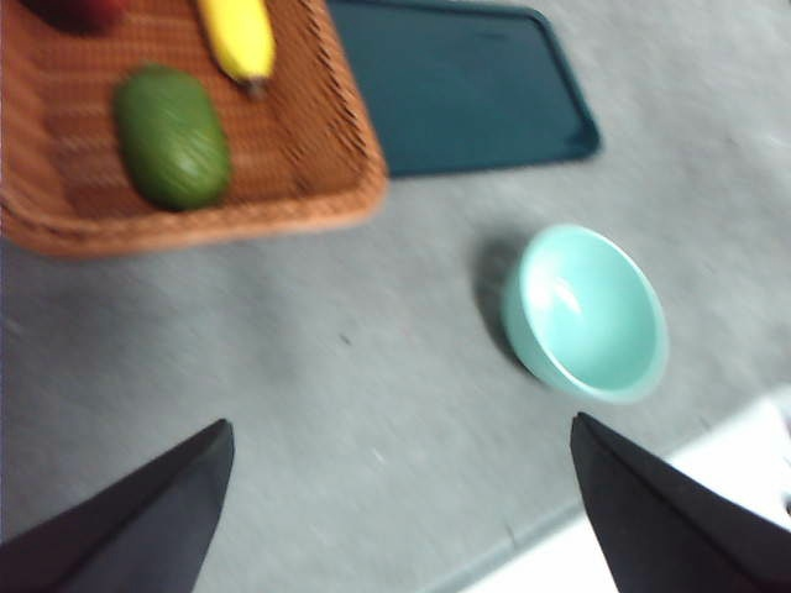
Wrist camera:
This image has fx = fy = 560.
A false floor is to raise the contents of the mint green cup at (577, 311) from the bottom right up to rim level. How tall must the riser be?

Approx. 54mm.

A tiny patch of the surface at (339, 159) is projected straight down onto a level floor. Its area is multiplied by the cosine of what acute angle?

Approx. 67°.

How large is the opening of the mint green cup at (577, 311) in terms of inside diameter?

Approx. 115mm.

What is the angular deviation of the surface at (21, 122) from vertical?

Approx. 22°.

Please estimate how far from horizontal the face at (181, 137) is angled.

Approx. 12°.

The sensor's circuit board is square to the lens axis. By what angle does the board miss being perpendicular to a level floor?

Approx. 57°.

